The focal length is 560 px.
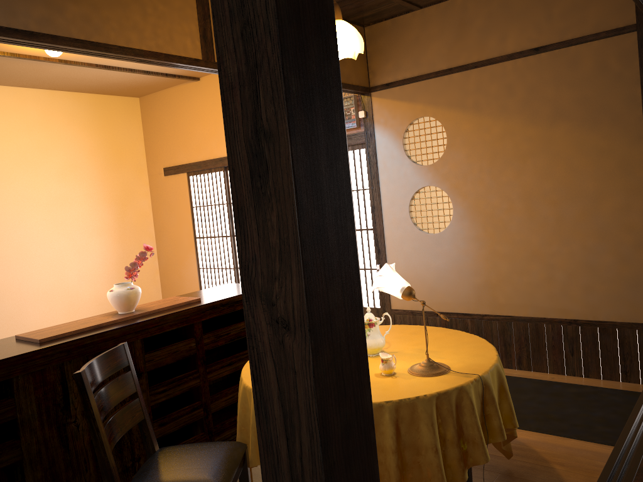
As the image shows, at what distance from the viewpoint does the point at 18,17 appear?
268 centimetres

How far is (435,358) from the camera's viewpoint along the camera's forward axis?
2745 mm

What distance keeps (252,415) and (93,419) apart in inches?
26.9

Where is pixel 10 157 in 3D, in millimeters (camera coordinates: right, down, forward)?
(-3341, -722, 5988)

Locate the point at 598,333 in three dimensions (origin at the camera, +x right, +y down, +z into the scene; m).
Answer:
(2.03, 0.80, 4.08)

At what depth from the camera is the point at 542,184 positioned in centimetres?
422

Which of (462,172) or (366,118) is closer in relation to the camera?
(462,172)

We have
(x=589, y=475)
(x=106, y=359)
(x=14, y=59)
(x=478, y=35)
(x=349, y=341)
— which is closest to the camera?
(x=349, y=341)

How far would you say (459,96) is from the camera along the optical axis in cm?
456

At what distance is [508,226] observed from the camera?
4416mm

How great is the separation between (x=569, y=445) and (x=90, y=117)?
6072 mm

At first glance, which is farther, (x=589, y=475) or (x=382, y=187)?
(x=382, y=187)

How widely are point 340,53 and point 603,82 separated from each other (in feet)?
7.12

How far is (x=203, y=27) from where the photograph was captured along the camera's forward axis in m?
3.57

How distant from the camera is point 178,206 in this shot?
698cm

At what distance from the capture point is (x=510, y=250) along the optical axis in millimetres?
4427

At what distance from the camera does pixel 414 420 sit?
2268 mm

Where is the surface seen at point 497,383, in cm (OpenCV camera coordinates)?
(82, 74, 258)

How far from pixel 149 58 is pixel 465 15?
101 inches

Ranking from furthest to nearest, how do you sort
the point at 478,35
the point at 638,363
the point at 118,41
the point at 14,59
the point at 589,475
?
1. the point at 14,59
2. the point at 478,35
3. the point at 638,363
4. the point at 118,41
5. the point at 589,475

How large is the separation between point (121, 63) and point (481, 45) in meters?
3.47

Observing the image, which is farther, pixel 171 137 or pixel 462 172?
pixel 171 137

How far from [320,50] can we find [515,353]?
4.31 meters
